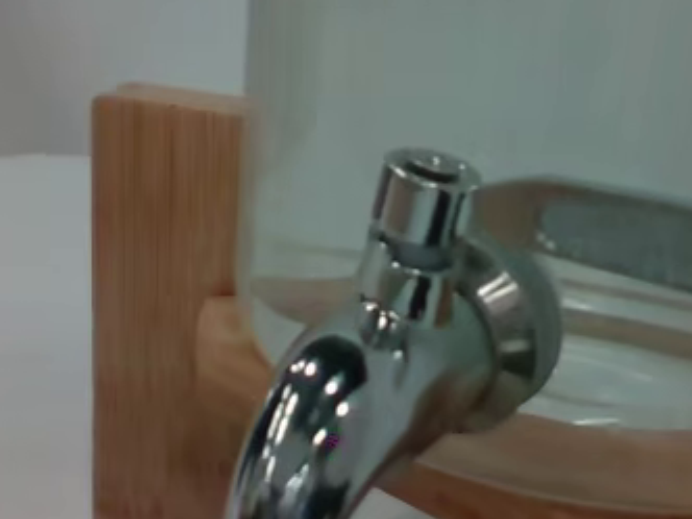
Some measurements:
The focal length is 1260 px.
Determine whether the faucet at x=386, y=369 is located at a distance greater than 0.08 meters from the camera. yes
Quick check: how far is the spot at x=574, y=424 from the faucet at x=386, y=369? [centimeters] approx 5 centimeters
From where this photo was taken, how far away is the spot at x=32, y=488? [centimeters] 39 centimeters.
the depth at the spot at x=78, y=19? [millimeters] Somewhere near 688 millimeters.
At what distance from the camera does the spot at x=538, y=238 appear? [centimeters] The camera is 16 centimeters from the spot at x=538, y=238.
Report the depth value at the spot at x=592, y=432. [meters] Around 0.21 meters.
